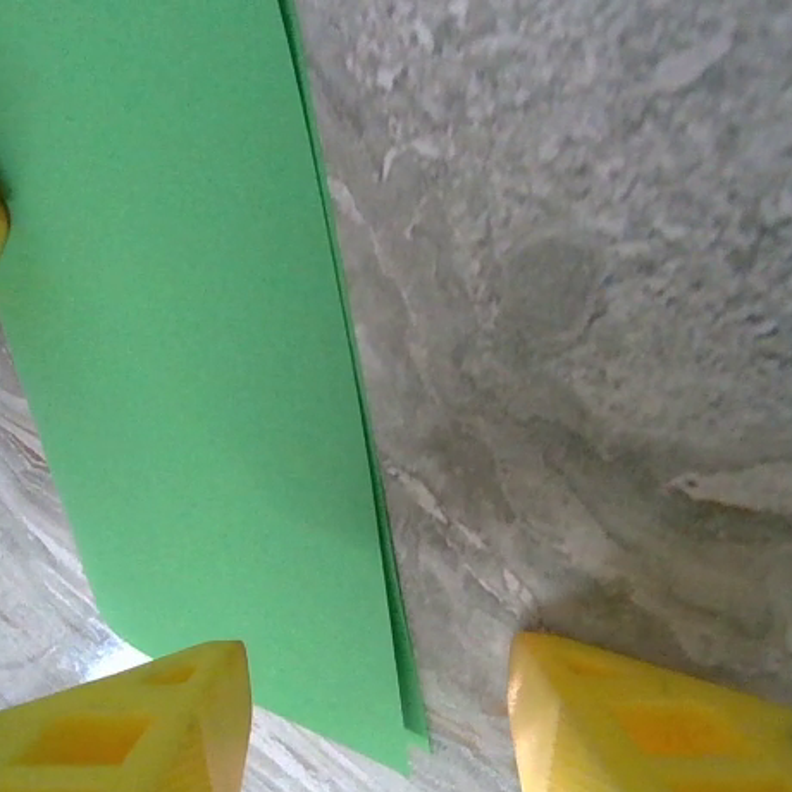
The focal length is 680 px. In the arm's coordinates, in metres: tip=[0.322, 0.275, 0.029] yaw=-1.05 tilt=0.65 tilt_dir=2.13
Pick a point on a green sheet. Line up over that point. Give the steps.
Green sheet: at (171, 291)
Where the gripper would land: (431, 615)
Offset right in the image ≈ -0.048 m
Offset up in the image ≈ 0.043 m
Image right, in the arm's axes = (cos(yaw), sin(yaw)) = (cos(-1.05), sin(-1.05)) = (0.498, -0.867)
Image up, in the arm's axes = (-sin(yaw), cos(yaw)) = (0.867, 0.498)
Move = offset right · image right + offset up · image up = -0.048 · (0.498, -0.867) + 0.043 · (0.867, 0.498) = (0.013, 0.063) m
Goal = tip + move = (0.322, 0.275) + (0.013, 0.063) = (0.335, 0.338) m
Distance to move = √(0.013² + 0.063²) = 0.064 m
Lined up before moving (within 0.02 m)? 0.064 ≥ 0.02, so no
